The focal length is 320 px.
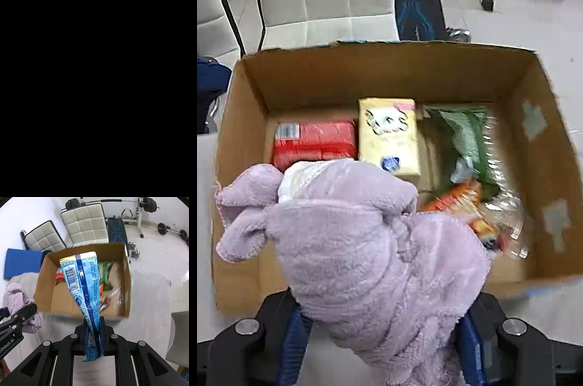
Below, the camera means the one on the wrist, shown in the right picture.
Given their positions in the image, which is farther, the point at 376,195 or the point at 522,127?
the point at 522,127

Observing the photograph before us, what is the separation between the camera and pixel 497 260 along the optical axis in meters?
0.346

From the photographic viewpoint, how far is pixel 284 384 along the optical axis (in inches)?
2.55

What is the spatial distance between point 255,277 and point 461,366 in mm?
280

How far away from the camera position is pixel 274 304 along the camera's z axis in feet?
0.283

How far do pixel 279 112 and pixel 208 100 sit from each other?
47.2 centimetres

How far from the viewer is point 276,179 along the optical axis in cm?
9.4

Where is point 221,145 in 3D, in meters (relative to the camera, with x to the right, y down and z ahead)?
(-0.149, -0.041, 0.256)

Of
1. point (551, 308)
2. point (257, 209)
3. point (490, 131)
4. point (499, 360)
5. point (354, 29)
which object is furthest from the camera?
point (354, 29)

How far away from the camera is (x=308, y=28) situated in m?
0.827

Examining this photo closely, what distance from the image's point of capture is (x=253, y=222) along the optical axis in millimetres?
90

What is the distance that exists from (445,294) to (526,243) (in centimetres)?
30.6

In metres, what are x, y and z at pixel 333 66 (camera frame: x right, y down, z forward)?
(-0.059, -0.132, 0.316)

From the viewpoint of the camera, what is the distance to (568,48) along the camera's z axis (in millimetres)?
1472

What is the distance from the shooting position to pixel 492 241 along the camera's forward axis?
12.00 inches

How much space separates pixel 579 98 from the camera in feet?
4.456

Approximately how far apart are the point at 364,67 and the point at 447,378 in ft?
1.004

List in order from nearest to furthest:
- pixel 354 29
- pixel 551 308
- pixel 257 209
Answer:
1. pixel 257 209
2. pixel 551 308
3. pixel 354 29

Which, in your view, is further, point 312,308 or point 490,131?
point 490,131

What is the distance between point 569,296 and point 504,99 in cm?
26.8

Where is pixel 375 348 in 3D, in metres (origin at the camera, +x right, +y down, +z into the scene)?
(-0.004, 0.045, 0.085)

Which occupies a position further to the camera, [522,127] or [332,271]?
[522,127]

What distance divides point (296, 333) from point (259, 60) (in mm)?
291
